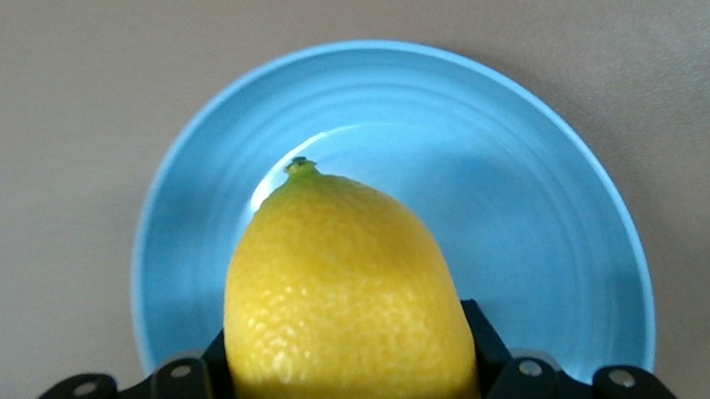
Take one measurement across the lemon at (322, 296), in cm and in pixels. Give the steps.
Real size ≈ 6.4 cm
Edges: (225, 296), (458, 296)
Size in pixels = 458 − 225 = 233 px
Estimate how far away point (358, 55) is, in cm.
17.3
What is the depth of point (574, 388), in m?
0.109
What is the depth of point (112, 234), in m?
0.233
